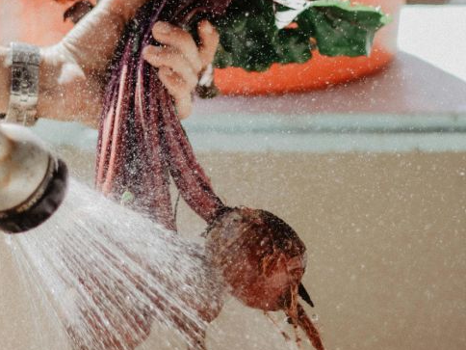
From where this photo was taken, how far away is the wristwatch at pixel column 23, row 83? 880mm
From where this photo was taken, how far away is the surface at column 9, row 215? 605mm
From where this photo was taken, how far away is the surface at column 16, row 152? 597mm
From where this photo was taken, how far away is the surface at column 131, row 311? 741mm
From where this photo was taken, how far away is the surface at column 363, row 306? 1053mm
